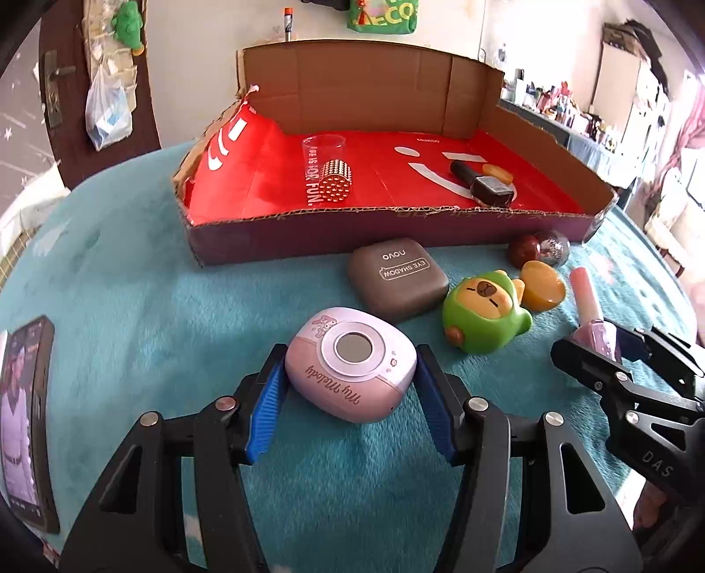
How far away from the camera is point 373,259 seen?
0.481 feet

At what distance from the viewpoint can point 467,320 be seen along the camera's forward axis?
0.378 ft

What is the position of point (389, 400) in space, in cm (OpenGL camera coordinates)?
(1.5, -4.4, -9.2)

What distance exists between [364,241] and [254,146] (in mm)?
173

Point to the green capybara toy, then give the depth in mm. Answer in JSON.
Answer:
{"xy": [485, 313], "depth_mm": 112}

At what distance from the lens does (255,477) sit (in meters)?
0.084

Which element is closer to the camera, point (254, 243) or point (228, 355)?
point (228, 355)

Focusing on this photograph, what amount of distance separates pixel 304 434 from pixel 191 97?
4.905 feet

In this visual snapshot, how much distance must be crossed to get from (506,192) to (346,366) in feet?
0.709

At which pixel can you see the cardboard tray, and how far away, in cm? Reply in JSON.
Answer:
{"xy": [397, 233], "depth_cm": 15.9}

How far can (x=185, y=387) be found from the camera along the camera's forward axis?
10.7 centimetres

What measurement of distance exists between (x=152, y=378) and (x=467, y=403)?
5.64 inches

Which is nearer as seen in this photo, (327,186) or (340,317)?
(340,317)

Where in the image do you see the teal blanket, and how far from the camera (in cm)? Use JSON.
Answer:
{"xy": [132, 308], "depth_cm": 13.4}

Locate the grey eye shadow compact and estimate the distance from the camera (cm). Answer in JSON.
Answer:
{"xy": [397, 280], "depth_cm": 13.9}

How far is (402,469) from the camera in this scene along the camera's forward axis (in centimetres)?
9.1

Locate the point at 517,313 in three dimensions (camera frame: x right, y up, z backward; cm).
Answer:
(7.9, -1.5, -11.1)

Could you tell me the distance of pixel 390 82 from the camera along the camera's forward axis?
295 mm

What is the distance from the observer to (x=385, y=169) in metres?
0.256

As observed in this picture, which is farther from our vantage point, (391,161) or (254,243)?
(391,161)

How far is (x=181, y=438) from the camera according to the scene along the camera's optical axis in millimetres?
62
